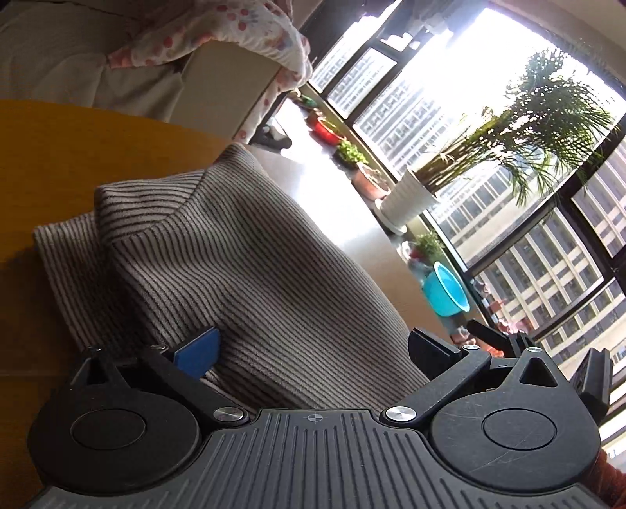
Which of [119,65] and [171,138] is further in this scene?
[119,65]

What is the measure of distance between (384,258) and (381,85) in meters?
2.870

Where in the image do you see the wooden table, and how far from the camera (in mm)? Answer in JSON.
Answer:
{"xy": [78, 145], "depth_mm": 175}

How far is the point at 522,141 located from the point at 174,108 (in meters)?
1.966

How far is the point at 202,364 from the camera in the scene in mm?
112

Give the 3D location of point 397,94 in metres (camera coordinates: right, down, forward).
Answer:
(0.819, -1.603, 2.460)

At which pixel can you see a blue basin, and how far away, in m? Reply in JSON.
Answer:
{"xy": [450, 289], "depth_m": 1.812}

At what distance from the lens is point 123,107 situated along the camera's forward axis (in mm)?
521

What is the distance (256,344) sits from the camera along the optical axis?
143 millimetres

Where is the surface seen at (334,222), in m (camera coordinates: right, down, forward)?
(0.026, -0.046, 0.369)

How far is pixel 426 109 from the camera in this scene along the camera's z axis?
2263 mm

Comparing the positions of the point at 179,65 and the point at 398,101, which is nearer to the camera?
the point at 179,65

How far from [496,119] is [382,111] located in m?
1.338

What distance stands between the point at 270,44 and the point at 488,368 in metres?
0.734

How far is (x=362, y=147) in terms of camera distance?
262.5 cm

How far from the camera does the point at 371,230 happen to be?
1.417 feet

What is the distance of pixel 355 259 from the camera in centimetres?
34.6

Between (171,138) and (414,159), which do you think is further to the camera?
(414,159)

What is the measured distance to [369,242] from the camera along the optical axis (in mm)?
399
